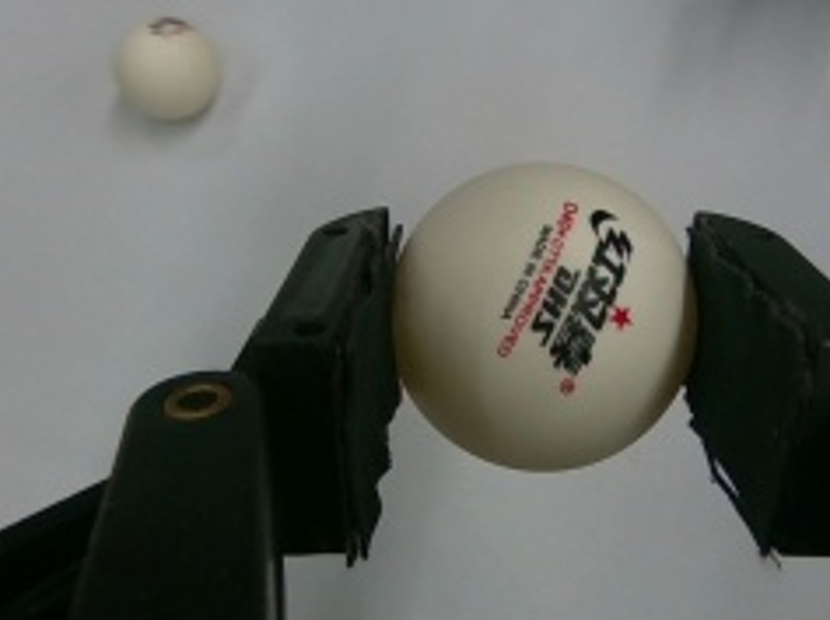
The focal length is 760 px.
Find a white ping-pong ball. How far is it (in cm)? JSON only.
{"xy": [166, 64], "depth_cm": 28.8}
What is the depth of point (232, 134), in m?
0.317
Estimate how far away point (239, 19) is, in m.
0.335
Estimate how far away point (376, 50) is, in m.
0.327
